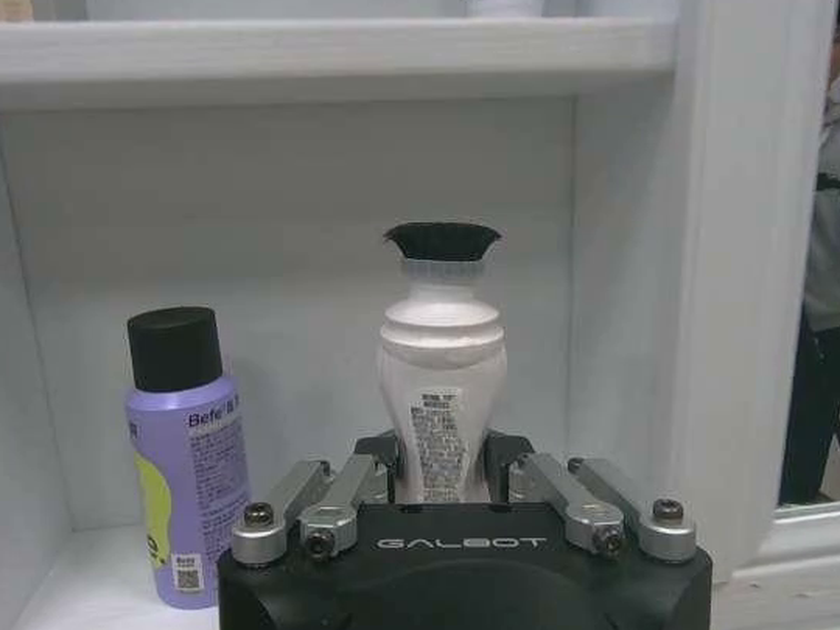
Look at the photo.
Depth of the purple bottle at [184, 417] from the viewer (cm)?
23.4 centimeters
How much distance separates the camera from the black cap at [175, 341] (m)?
0.234 meters
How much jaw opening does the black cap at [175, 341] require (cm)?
3.3 centimeters
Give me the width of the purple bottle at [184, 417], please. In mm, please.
41 millimeters
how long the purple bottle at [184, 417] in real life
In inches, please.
4.8 inches
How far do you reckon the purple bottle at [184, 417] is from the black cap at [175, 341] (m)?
0.030 meters
